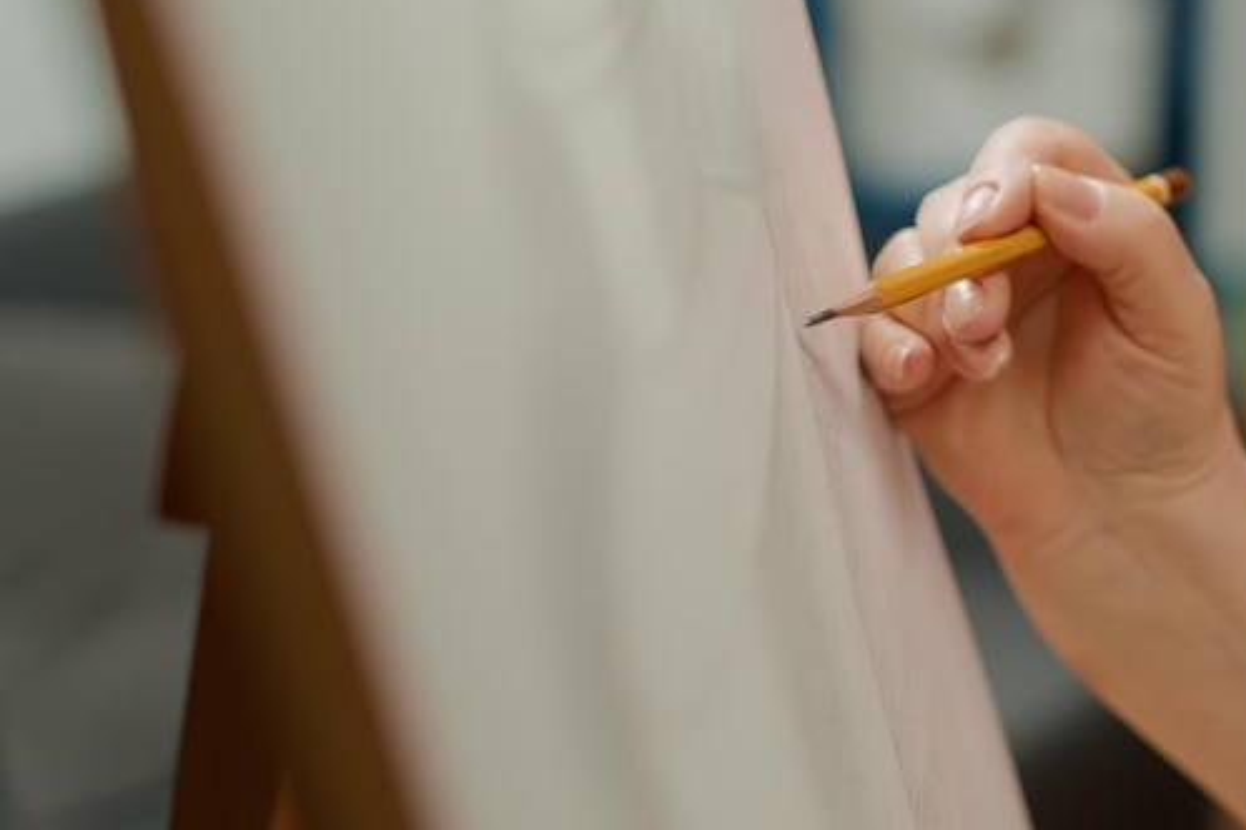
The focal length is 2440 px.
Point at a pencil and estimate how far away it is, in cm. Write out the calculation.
Pixel: (976, 259)
Opposite edges: (806, 324), (1187, 179)
Apparent span = sqrt((1187 - 806)^2 + (324 - 179)^2) = 408 px
True span: about 11.3 cm
Distance from the camera = focal length * true span / apparent span = 2440 * 11.3 / 408 = 67.6 cm
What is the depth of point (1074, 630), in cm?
82.8
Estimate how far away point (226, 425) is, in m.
0.406
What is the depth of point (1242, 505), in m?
0.792
